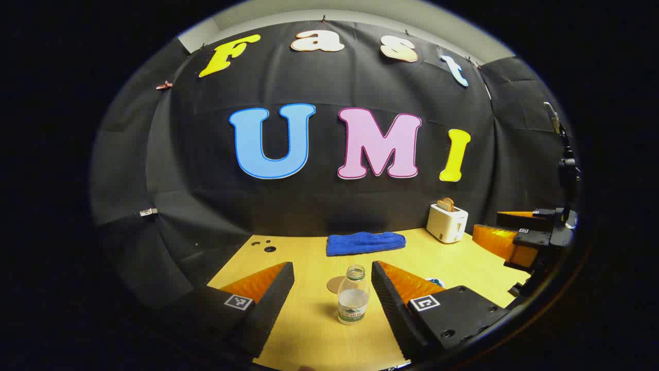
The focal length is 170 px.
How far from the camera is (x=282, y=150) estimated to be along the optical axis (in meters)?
0.589

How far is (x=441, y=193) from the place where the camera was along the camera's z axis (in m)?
0.739

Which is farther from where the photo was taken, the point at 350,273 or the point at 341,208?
the point at 341,208

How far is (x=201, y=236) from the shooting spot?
1.944 ft

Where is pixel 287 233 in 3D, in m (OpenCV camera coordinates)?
(-0.215, 0.234, 0.735)

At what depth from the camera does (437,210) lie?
2.353 feet

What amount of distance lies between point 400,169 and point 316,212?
411mm

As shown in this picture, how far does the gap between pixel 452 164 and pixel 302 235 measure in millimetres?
851

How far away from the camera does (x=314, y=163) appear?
0.626 m

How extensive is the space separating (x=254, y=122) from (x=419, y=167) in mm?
728

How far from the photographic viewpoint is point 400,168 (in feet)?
2.162

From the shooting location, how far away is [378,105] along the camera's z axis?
576 millimetres

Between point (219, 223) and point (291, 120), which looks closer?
point (291, 120)

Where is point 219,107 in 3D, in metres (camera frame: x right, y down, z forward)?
(-0.488, -0.396, 0.502)

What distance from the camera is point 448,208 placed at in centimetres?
66.8

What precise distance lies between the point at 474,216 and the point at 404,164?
2.318ft

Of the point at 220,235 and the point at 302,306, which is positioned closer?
the point at 302,306
